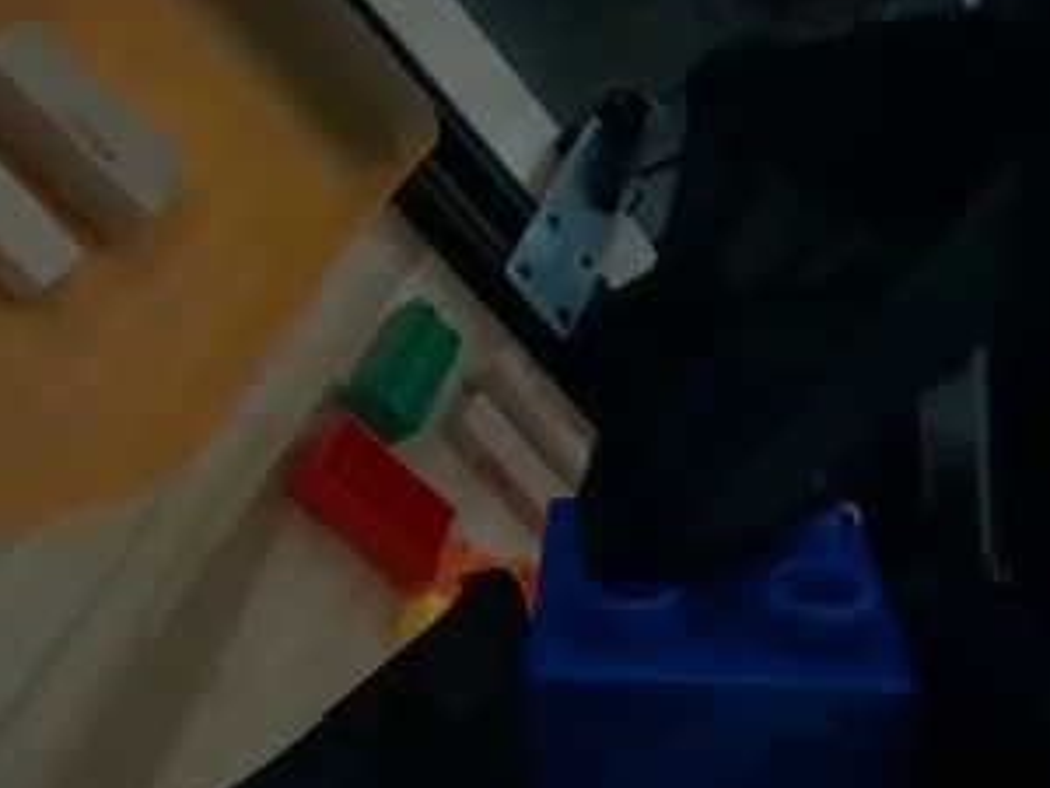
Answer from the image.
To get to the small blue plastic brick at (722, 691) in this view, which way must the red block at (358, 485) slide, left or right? right
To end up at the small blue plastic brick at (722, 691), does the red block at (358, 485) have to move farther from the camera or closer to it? closer
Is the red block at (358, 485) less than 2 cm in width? no
